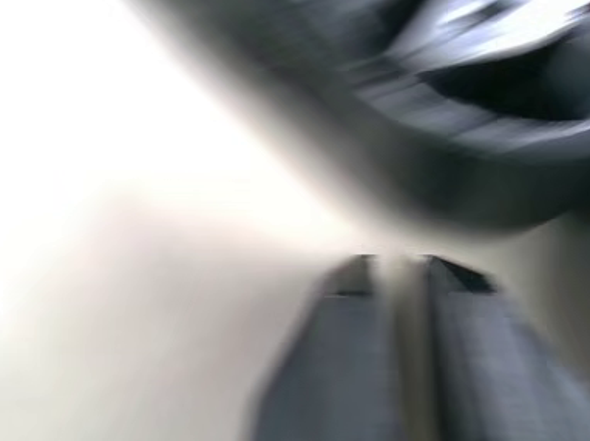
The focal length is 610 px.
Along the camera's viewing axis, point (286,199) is one hundred twelve millimetres out.
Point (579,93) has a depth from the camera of one hundred one millimetres.
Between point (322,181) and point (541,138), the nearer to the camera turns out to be point (541,138).
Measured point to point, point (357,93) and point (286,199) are twenty-five millimetres apart.
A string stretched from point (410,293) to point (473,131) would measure twenty-nine millimetres.
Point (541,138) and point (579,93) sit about nineteen millimetres from each other.
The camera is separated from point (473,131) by ninety-two millimetres.
